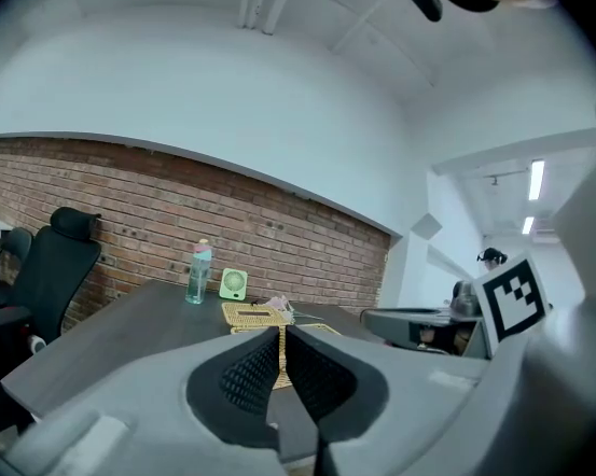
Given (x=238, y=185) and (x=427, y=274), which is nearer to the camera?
(x=238, y=185)

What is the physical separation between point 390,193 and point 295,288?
1.089 metres

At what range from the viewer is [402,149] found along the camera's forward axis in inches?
56.06

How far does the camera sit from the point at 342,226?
119.5 centimetres

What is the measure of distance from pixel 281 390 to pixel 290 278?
2.441ft

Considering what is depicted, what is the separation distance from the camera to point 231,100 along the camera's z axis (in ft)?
2.401

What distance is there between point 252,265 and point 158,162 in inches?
32.02

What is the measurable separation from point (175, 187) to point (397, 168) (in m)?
1.732

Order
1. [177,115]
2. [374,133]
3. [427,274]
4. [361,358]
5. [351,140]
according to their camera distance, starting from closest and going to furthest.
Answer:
[361,358] → [177,115] → [351,140] → [374,133] → [427,274]

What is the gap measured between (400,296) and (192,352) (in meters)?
1.559

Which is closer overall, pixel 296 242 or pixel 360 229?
pixel 296 242

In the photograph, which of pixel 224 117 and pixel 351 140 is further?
pixel 351 140

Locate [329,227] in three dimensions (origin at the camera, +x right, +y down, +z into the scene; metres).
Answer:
(0.221, -0.073, 1.143)

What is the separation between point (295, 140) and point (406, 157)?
1.295m

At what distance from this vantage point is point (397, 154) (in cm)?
136.3

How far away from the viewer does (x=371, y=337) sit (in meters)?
0.654

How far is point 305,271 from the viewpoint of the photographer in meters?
1.055

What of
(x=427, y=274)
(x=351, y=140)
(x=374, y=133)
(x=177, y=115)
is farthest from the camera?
(x=427, y=274)

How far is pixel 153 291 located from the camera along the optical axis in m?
0.528

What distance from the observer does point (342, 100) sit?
3.577 feet

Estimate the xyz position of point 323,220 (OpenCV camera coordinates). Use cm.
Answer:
(18.0, -12.4, 112.5)

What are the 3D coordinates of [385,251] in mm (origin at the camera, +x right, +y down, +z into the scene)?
(810, 119, 1417)

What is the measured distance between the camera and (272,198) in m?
0.970
